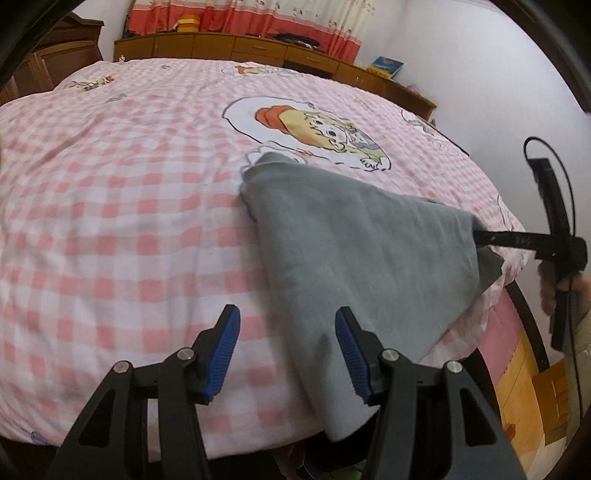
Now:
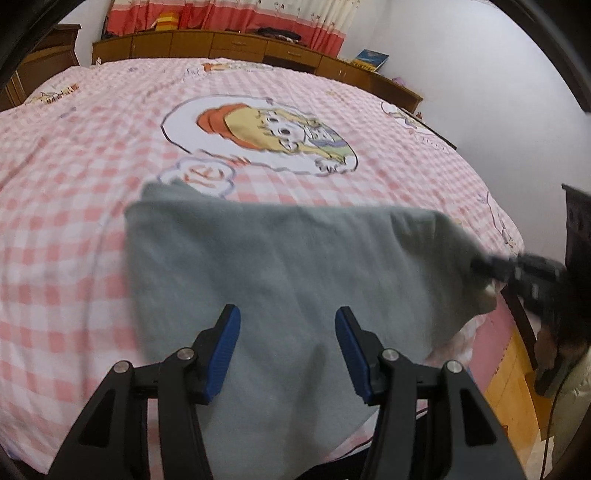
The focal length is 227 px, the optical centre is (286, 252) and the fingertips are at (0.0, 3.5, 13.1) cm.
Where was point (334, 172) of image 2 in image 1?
[377, 169]
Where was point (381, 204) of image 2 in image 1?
[416, 196]
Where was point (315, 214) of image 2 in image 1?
[381, 194]
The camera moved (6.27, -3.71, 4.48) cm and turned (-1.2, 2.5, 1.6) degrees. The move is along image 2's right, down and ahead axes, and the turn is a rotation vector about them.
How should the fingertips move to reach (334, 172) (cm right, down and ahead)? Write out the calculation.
In image 1: (377, 169)
Lens distortion: too large to triangulate
Depth ≈ 28.5 cm
Right of the camera ≈ 6.4 cm
Down from the camera ≈ -10.6 cm
From the fingertips = (right, down, depth) − fingertips = (6.4, -10.6, 28.5) − (0.0, 3.5, 13.1) = (6.4, -14.1, 15.4) cm
Between the fingers? no
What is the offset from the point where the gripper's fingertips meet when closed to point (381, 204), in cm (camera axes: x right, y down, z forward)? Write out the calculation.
In image 1: (416, 196)
Lens distortion: too large to triangulate
Depth ≈ 26.9 cm
Right of the camera ≈ 12.1 cm
Down from the camera ≈ -6.2 cm
From the fingertips = (right, down, depth) − fingertips = (12.1, -6.2, 26.9) − (0.0, 3.5, 13.1) = (12.1, -9.7, 13.8) cm
Between the fingers? no
